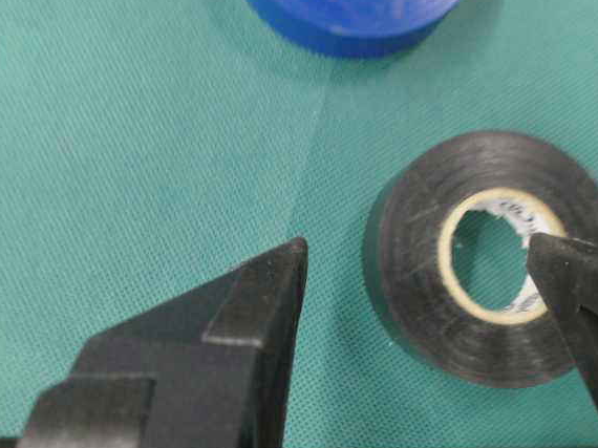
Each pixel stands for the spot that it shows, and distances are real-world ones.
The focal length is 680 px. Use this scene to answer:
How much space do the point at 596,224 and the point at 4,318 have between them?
0.16 m

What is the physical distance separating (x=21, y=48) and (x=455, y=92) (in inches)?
4.96

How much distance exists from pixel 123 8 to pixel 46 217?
0.06 meters

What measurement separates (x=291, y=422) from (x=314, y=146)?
78 millimetres

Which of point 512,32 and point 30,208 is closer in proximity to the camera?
point 30,208

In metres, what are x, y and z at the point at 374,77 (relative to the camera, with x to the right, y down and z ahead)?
(0.022, -0.044, 0.203)

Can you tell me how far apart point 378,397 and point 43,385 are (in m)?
0.09

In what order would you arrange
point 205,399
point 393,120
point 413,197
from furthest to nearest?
point 393,120 > point 413,197 > point 205,399

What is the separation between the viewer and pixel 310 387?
0.19m

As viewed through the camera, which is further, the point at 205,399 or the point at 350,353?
the point at 350,353

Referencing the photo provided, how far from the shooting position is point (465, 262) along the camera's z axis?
19.7 centimetres

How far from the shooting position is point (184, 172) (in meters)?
0.19

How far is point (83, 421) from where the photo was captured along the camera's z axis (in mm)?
71

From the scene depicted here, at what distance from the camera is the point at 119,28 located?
0.20 meters

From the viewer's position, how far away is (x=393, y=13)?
18.5 cm

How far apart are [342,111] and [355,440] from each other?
93 mm

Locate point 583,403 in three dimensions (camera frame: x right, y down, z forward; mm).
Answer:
(83, 52, 196)

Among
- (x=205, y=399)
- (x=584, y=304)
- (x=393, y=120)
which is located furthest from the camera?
(x=393, y=120)

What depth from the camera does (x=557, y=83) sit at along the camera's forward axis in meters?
0.21

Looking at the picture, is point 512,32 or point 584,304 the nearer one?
point 584,304

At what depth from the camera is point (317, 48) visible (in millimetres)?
196

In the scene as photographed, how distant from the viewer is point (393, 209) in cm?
17.8

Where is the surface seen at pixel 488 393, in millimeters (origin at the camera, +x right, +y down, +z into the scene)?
(54, 48, 193)
